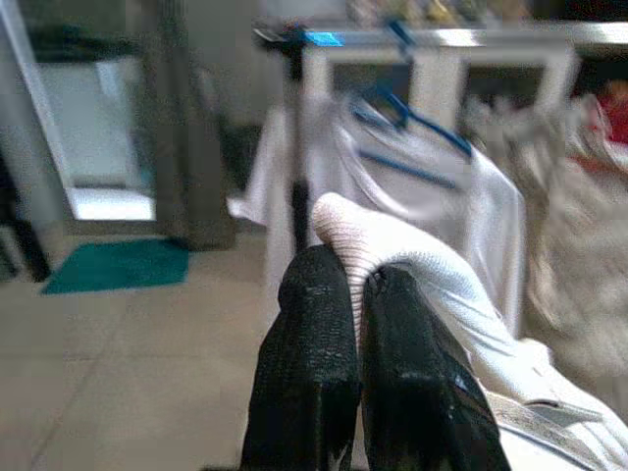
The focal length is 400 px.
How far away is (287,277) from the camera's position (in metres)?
0.082

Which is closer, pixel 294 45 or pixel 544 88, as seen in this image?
pixel 294 45

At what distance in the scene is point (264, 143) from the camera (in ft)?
2.013

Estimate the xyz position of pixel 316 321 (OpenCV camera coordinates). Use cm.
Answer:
(0.0, 1.4, 6.6)

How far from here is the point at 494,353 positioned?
117mm

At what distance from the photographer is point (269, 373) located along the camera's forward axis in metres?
0.063

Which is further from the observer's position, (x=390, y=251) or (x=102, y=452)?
(x=102, y=452)

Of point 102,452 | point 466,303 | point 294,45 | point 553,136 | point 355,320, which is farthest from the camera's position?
point 102,452

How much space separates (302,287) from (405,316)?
0.019 metres

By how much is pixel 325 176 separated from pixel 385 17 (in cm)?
88.5

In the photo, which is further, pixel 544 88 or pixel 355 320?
pixel 544 88

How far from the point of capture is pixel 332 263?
0.082 metres

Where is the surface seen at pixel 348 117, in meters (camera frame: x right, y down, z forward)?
(0.042, -0.151, 0.507)

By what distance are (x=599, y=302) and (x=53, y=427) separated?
1180 millimetres

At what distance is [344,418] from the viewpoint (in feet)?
0.197

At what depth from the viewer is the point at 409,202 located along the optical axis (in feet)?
1.654

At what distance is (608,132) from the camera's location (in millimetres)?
546

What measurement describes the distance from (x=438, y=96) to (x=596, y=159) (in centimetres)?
55.7

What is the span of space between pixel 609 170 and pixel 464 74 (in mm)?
570

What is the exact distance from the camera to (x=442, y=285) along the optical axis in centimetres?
9.9

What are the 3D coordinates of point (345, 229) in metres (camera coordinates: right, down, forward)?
(0.007, -0.001, 0.092)

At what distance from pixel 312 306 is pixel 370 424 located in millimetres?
22

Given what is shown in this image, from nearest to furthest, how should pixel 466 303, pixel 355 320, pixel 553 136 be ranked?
pixel 355 320
pixel 466 303
pixel 553 136
